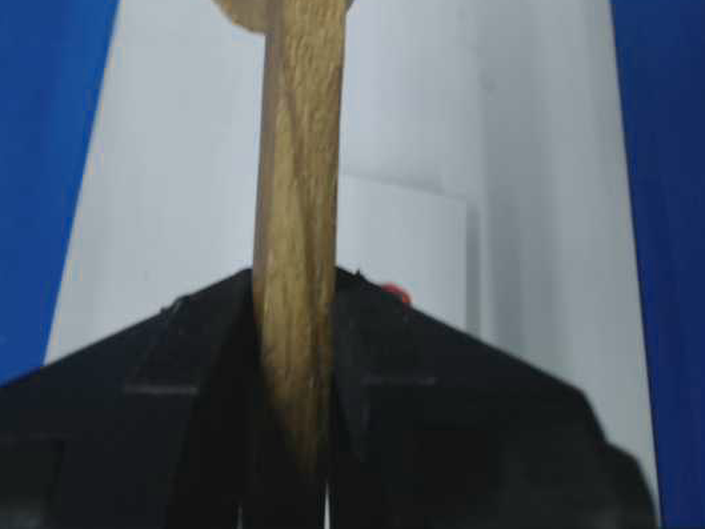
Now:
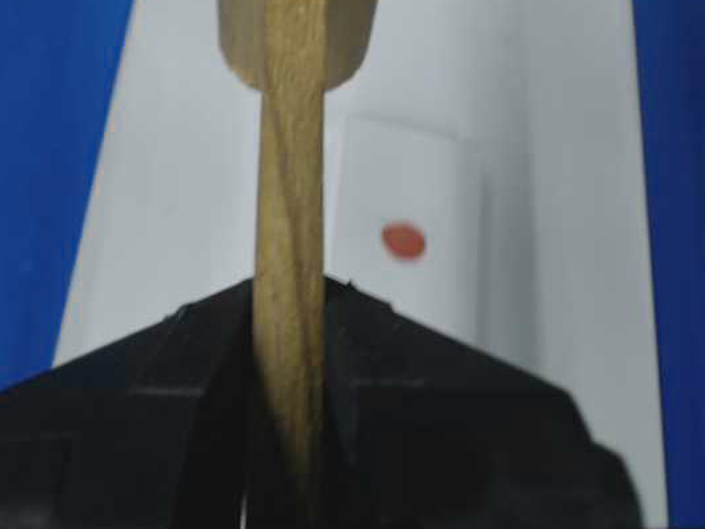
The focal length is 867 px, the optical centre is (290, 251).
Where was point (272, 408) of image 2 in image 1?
moved
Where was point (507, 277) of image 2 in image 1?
[492, 330]
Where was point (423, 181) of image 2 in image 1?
[407, 232]
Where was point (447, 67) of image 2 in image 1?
[433, 112]
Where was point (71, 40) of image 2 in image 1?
[48, 84]
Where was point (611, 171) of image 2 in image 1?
[598, 219]
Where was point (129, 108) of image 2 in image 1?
[108, 155]
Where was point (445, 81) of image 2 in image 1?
[431, 127]
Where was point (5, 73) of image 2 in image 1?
out of view
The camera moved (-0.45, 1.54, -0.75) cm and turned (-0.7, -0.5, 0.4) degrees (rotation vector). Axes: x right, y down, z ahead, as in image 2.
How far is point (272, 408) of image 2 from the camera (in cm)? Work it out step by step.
Match in image 1: it moved, so can't triangulate
Depth by eye ≈ 11.5 cm
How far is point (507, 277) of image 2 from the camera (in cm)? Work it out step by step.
Match in image 1: (492, 330)
Lens distortion: small
Without the rotation = (492, 330) rotated by (0.7, 0.5, -0.4) degrees = (500, 318)
Parallax in y = 318 - 277 = 41 px
Pixels from centre = 318 - 251 = 67 px
Depth = (focal length * move down - pixels from centre * move ahead) / parallax = (867 * 1.54 - 67 * (-0.75)) / 41 = (1335.18 - (-50.25)) / 41 = 1385.43 / 41 = 33.8 cm
